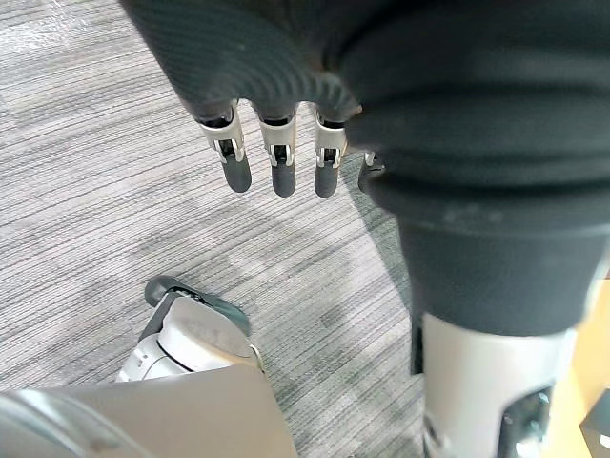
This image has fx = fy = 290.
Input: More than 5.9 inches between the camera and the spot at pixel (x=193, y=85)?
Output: No
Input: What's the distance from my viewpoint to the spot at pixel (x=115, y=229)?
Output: Approx. 19.0 inches
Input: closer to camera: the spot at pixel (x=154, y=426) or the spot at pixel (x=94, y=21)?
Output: The spot at pixel (x=154, y=426)
